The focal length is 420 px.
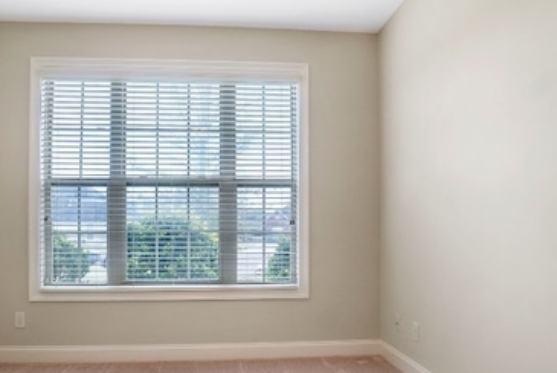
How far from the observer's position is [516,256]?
1980 mm

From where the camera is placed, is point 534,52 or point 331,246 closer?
point 534,52

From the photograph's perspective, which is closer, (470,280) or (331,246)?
(470,280)

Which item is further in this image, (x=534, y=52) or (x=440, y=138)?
(x=440, y=138)

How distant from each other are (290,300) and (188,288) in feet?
2.83

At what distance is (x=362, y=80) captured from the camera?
12.2 feet

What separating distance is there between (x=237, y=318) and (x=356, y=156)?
1.70 m

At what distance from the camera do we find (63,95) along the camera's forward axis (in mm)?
3453

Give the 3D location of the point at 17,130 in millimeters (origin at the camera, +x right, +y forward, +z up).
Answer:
(-2108, 3339, 434)

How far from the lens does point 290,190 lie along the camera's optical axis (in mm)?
3622

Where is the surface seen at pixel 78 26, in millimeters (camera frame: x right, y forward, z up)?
(-1624, 3472, 1266)

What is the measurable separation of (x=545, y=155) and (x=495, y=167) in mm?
322

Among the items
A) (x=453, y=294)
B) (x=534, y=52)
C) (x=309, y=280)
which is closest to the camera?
(x=534, y=52)

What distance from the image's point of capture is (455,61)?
8.44ft

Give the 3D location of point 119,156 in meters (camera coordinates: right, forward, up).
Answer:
(-1.33, 3.46, 0.23)

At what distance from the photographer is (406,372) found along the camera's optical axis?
2.94m

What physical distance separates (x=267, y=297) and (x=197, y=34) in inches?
88.3

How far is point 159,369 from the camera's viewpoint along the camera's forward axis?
301 cm

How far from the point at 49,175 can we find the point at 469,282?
3.18m

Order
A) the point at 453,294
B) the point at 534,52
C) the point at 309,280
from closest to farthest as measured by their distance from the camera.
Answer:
the point at 534,52
the point at 453,294
the point at 309,280

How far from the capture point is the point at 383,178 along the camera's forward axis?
11.6 feet

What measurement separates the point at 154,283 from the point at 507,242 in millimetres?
2575

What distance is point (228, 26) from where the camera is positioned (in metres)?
3.59
